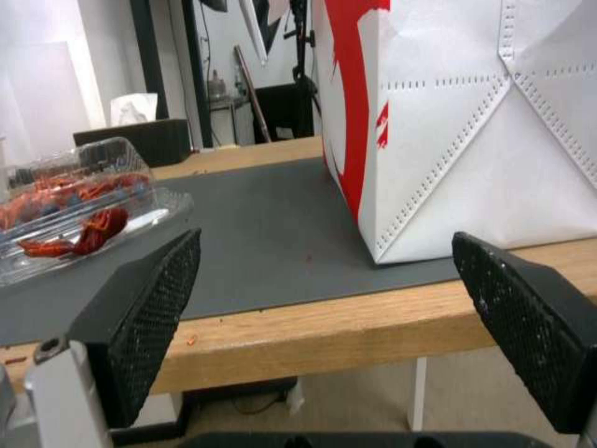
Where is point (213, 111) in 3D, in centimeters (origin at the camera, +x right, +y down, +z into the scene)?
(-51.9, -50.7, 180.5)

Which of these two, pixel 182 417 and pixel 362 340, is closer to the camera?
pixel 362 340

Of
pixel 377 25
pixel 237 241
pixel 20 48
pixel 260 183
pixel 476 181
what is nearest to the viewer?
pixel 377 25

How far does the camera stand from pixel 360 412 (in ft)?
3.569

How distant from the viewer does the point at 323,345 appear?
7.94 inches

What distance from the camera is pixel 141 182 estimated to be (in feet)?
1.532

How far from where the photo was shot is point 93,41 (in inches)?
30.30

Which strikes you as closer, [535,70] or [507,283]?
[507,283]

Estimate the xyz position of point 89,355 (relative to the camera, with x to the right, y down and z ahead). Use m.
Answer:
(-0.048, 0.022, 0.068)

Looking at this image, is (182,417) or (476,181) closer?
(476,181)

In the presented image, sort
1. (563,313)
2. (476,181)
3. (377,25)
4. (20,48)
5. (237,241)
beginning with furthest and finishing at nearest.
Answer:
(20,48)
(237,241)
(476,181)
(377,25)
(563,313)

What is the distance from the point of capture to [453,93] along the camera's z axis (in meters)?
0.204

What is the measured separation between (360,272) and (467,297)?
0.080 meters

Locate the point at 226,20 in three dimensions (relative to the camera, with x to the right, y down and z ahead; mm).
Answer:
(-619, -1281, 2507)

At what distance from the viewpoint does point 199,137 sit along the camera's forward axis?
1433mm

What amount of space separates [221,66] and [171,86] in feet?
5.108

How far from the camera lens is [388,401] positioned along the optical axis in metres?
1.114

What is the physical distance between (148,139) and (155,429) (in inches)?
31.87

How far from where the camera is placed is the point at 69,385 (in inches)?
2.38

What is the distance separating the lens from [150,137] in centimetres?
70.6

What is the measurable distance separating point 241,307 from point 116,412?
163 mm

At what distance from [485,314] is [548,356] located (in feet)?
0.089
